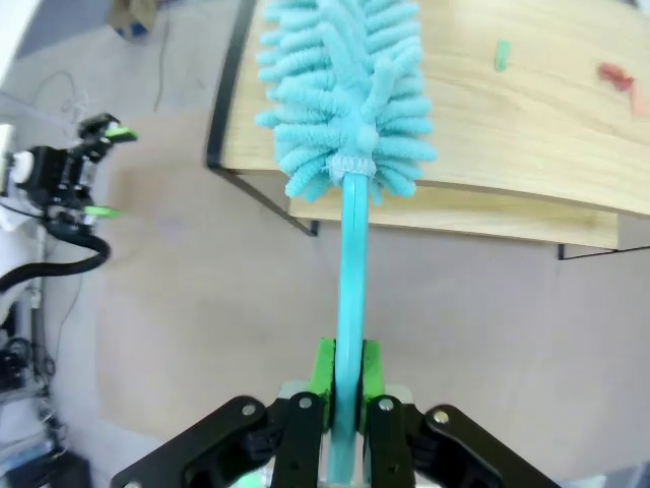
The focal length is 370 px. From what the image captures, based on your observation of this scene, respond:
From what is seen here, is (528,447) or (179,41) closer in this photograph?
(528,447)

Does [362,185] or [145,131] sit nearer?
[362,185]

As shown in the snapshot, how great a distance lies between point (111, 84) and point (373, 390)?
5.993 ft

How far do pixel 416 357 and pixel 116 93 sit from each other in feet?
5.378

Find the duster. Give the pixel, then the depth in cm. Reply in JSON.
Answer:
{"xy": [351, 93], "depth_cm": 14.7}

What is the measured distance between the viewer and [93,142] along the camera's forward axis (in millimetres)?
406

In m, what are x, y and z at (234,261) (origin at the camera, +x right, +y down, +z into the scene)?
(-0.134, 0.012, 0.592)

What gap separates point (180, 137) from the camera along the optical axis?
636mm

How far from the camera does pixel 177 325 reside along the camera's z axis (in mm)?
616

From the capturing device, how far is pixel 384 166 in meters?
0.157

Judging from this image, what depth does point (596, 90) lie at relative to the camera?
0.184m

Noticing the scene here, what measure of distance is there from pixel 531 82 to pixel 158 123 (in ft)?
2.168

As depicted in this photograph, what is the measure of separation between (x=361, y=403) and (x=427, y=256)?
16.21 inches

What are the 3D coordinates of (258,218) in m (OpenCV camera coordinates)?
(-0.093, -0.058, 0.585)

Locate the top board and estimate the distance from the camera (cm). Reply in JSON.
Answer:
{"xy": [528, 131], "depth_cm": 19.9}

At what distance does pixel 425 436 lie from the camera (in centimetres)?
10.2

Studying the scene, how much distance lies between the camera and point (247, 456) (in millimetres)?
103

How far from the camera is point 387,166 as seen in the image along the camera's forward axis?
0.156m

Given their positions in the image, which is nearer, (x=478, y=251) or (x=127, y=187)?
(x=478, y=251)
